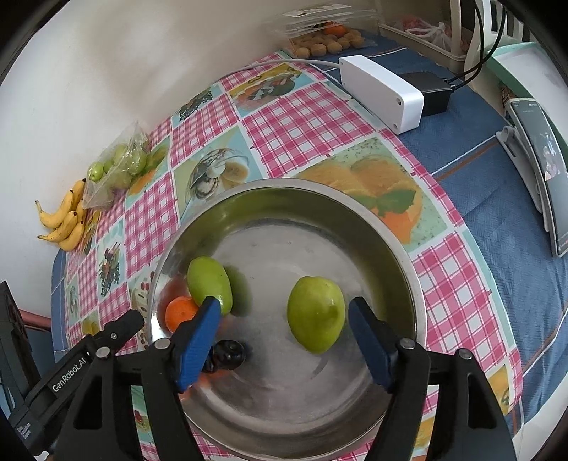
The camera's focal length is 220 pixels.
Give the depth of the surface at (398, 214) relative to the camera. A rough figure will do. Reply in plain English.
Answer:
That's 16 centimetres.
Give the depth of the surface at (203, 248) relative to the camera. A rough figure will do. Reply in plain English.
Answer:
That's 20 centimetres.
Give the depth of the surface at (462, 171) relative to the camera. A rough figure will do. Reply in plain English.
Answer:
That's 15 centimetres.
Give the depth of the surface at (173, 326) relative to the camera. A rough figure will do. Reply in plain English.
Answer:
That's 17 centimetres.
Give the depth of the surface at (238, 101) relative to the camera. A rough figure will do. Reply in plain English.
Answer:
That's 28 centimetres.
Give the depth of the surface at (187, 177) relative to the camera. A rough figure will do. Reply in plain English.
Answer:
That's 26 centimetres.
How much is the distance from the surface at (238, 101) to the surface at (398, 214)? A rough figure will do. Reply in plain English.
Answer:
Around 28 centimetres, point to point.
